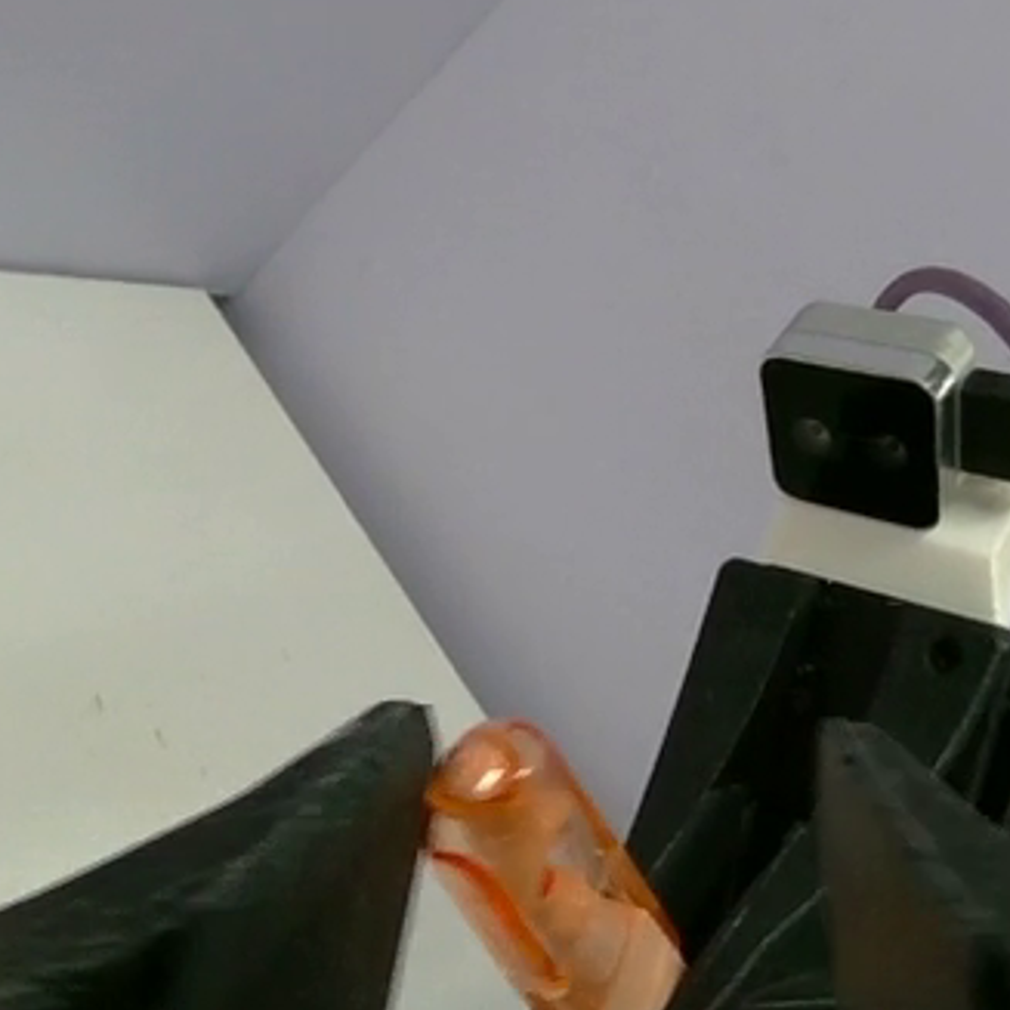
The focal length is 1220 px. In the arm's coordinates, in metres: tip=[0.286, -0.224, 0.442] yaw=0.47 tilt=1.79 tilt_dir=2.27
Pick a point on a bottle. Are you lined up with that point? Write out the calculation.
Bottle: at (526, 854)
Going straight down, the gripper lands at: (538, 801)
Gap right in the image ≈ 0.003 m
Gap up in the image ≈ -0.003 m
Image right, in the arm's axes = (cos(yaw), sin(yaw)) = (cos(0.47), sin(0.47)) = (0.892, 0.453)
Image up, in the arm's axes = (-sin(yaw), cos(yaw)) = (-0.453, 0.892)
Move = gap right × image right + gap up × image up = 0.003 × (0.892, 0.453) + (-0.003) × (-0.453, 0.892) = (0.004, -0.001) m
Goal = tip + move = (0.286, -0.224) + (0.004, -0.001) = (0.290, -0.225) m
Distance to move = √(0.004² + (-0.001)²) = 0.004 m
Lined up (within 0.02 m)? 0.004 < 0.02, so yes
